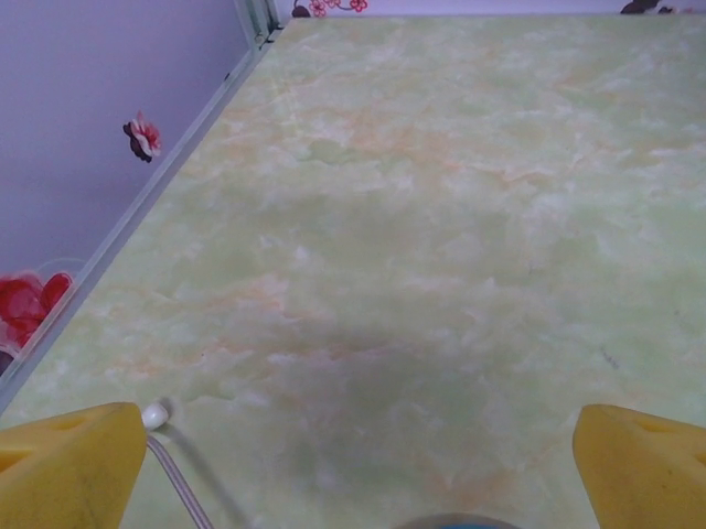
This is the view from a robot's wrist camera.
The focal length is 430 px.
(1) Would point (128, 209) be more than 20 inches from the camera in this shot? Yes or no?
Solution: no
(2) Let me know the depth of point (196, 433).
Solution: about 8.5 inches
(3) Judge whether point (128, 57) lies more than 20 inches away from the camera. Yes or no?
Solution: no
(4) Camera distance of point (674, 81)?
Solution: about 12.7 inches
